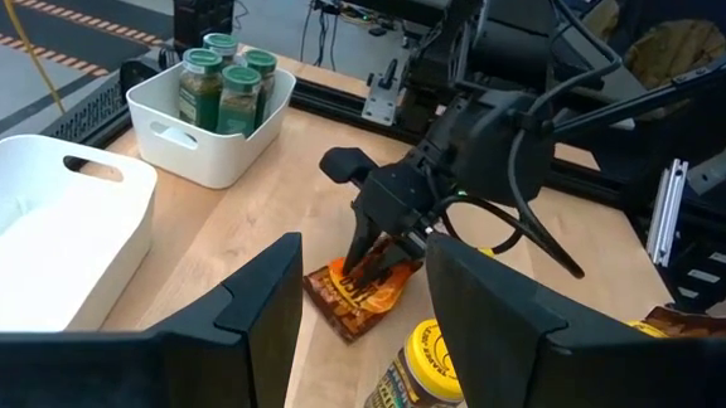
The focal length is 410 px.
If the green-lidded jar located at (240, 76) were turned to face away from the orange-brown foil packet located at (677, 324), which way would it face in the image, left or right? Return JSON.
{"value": "left"}
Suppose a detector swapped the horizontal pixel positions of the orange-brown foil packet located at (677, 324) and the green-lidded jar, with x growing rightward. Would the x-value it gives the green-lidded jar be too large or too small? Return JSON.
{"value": "too large"}
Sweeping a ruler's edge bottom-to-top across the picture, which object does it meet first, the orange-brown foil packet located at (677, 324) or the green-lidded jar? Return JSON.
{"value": "the orange-brown foil packet"}
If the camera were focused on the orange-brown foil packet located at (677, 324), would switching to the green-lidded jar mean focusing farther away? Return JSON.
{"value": "yes"}
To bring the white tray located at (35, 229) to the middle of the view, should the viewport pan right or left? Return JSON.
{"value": "left"}
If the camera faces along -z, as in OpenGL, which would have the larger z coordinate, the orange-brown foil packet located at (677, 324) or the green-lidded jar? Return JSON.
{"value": "the orange-brown foil packet"}
